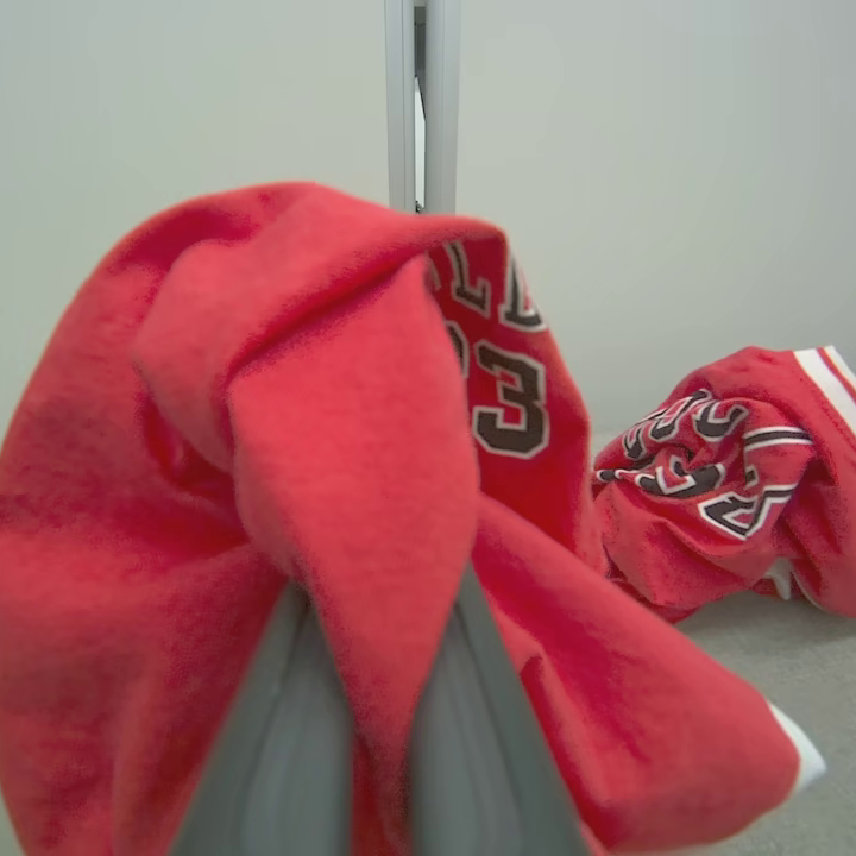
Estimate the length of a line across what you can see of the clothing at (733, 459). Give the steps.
Physical span ≈ 13.0 cm
Opposite edges: (699, 370), (786, 597)
Apparent span = √((786 − 699)² + (597 − 370)²) = 243 px
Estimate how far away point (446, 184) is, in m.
0.68
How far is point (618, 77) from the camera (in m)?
0.65
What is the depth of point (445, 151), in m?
0.66
